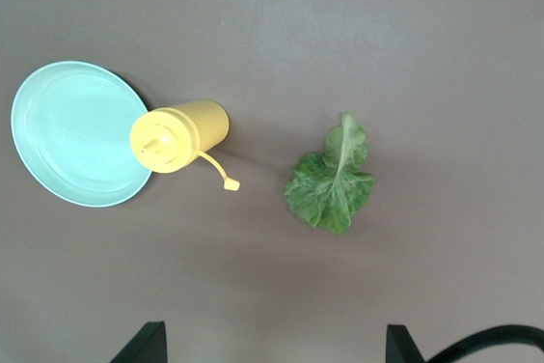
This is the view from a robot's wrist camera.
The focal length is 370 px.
[INFO] the lettuce leaf width (real): 11 centimeters
[INFO] the lettuce leaf real-world length: 15 centimeters
[INFO] the lettuce leaf vs the yellow squeeze bottle farther: the lettuce leaf
[INFO] measured depth of the mint-green plate: 52 centimeters
